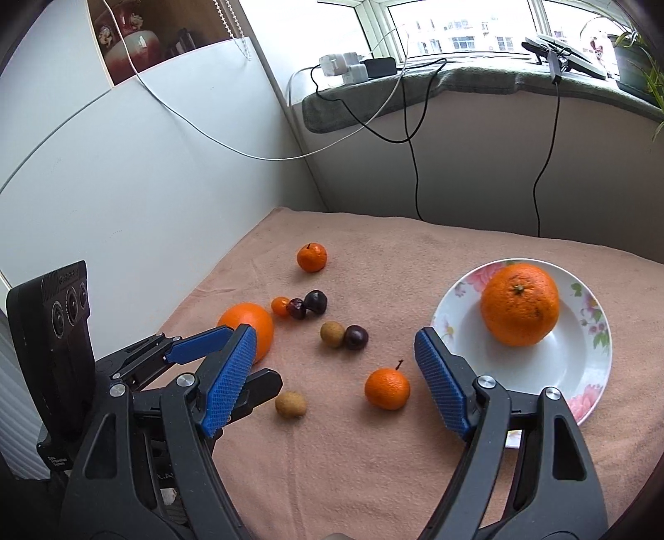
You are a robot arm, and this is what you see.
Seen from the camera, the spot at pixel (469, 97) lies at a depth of 28.7cm.
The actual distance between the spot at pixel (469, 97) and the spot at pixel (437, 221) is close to 25.5cm.
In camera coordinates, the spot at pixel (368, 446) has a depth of 16.7cm.
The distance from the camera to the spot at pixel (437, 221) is 47.9cm.
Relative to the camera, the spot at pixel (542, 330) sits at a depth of 14.1cm.
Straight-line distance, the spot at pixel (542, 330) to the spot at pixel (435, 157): 34.3cm.
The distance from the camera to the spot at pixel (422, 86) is 31.4cm.
